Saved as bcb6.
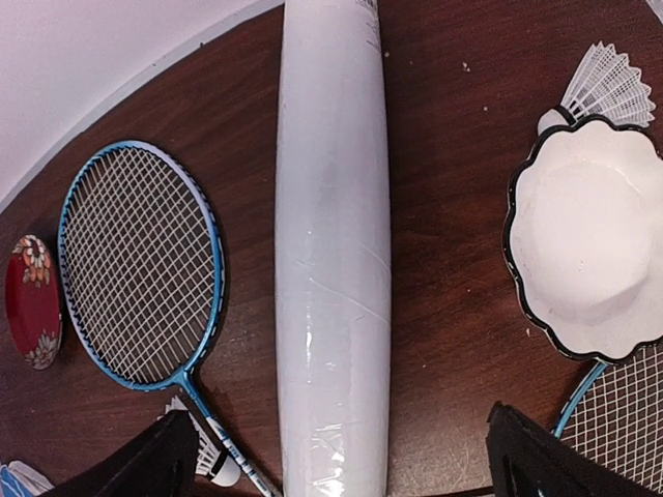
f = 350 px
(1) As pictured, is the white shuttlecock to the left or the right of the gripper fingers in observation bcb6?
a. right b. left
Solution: b. left
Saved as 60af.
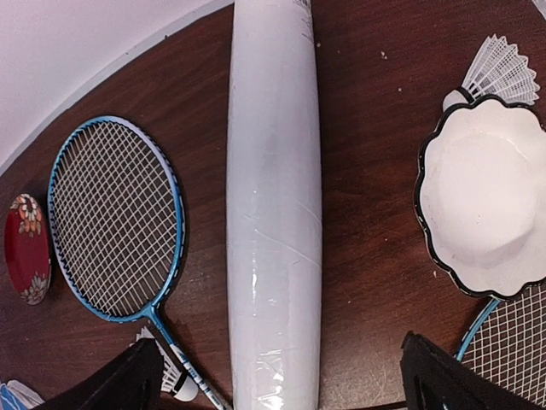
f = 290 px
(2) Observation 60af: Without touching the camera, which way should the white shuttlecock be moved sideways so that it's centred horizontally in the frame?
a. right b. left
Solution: a. right
